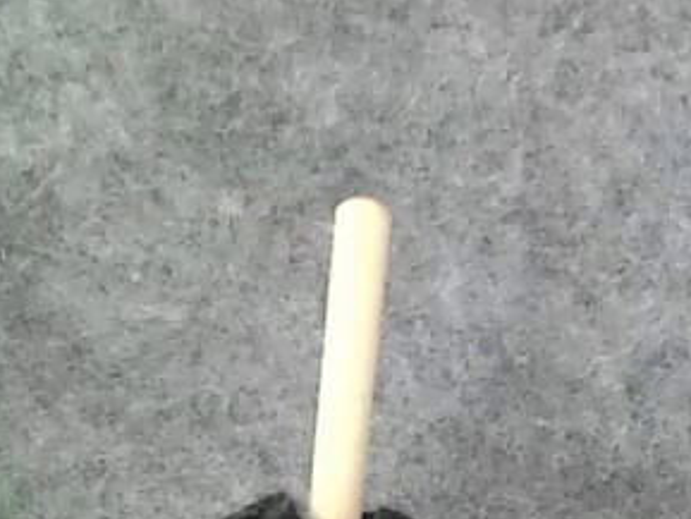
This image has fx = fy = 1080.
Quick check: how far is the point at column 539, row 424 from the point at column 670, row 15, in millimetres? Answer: 66mm
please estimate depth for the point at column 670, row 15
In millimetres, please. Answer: 167mm
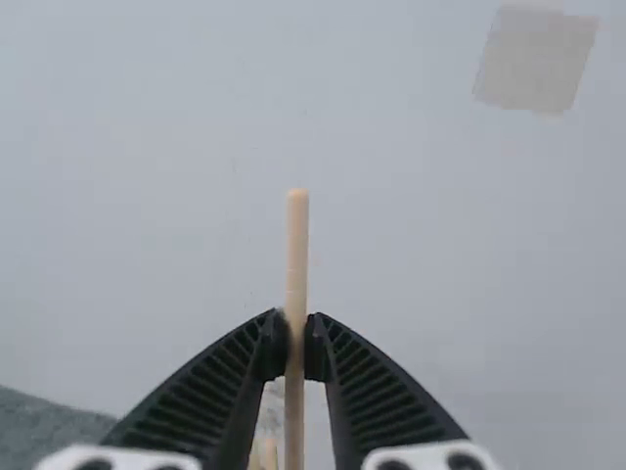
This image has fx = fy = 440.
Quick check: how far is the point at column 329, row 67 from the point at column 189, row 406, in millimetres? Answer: 253mm
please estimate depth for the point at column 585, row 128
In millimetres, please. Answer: 271mm
